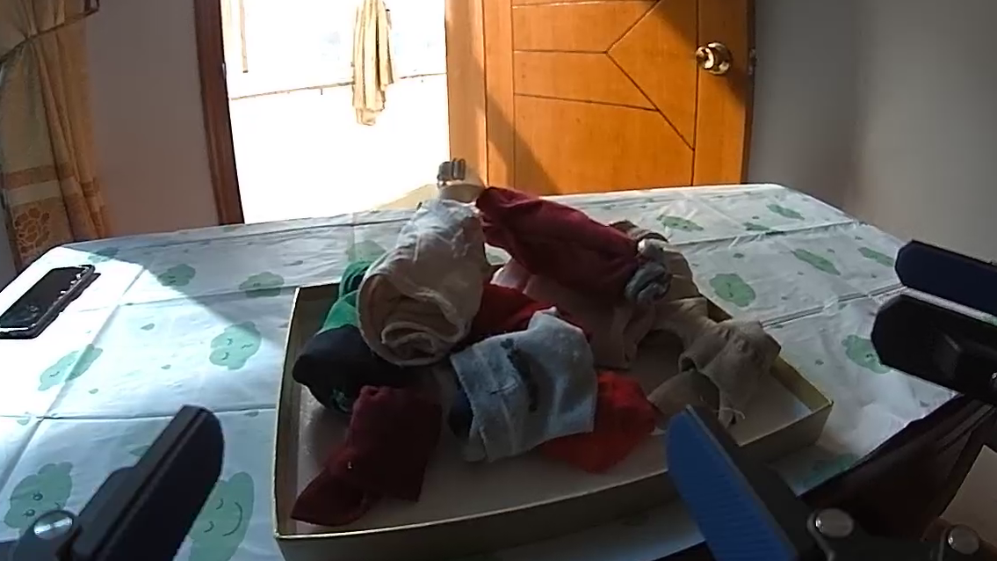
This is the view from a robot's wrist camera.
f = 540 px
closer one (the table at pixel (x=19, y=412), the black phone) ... table
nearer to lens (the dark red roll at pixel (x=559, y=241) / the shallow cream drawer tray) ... shallow cream drawer tray
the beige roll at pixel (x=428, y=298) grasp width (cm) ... 6.6
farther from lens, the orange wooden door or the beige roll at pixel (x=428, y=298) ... orange wooden door
